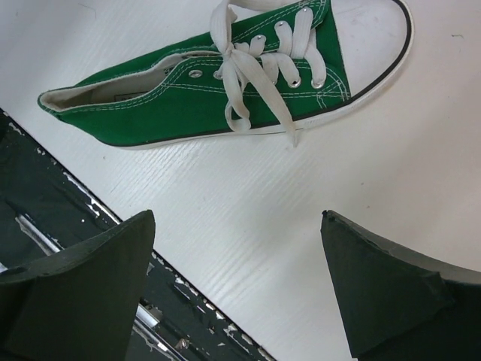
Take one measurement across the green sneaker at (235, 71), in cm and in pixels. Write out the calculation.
Actual span ~ 21.7 cm
Opposite edges: (91, 76), (400, 67)
Apparent span = sqrt((400 - 91)**2 + (76 - 67)**2) = 309 px
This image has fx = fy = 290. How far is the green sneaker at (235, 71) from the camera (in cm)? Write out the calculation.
Distance = focal length * actual span / apparent span = 290 * 21.7 / 309 = 20.4 cm
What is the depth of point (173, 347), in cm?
27.7
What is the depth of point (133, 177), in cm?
26.5
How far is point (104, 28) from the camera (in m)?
0.254
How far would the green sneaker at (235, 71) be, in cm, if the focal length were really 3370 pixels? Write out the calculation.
Distance = focal length * actual span / apparent span = 3370 * 21.7 / 309 = 236.7 cm
